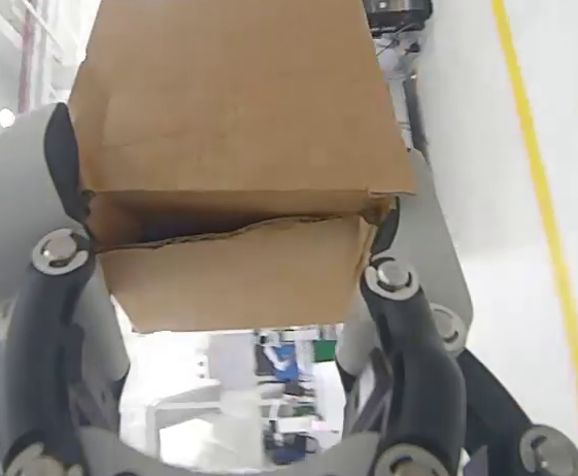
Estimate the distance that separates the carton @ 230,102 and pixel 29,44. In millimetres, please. Estimated: 8376 mm.
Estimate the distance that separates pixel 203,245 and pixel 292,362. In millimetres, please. Estimated: 8625 mm.
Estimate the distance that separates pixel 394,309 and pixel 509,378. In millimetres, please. Estimated: 2817 mm.
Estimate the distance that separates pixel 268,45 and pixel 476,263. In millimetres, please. Estimated: 2916 mm.
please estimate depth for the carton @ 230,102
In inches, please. The depth is 4.5 in.
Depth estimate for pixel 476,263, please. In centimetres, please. 285.3 cm, roughly.
